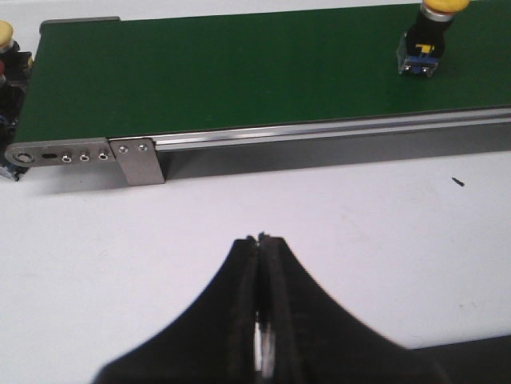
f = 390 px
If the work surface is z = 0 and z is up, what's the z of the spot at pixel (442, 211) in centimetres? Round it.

Approximately 0 cm.

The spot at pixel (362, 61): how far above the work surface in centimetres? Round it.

Approximately 7 cm.

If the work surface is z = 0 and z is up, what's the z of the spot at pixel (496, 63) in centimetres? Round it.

Approximately 8 cm.

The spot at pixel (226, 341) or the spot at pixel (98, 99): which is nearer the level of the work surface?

The spot at pixel (98, 99).

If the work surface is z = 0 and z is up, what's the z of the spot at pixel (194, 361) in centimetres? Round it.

Approximately 26 cm.

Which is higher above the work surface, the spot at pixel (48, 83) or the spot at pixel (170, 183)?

The spot at pixel (48, 83).

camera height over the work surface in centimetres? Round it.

Approximately 32 cm.

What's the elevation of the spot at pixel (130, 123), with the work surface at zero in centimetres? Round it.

Approximately 7 cm.

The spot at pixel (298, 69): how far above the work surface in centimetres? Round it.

Approximately 7 cm.

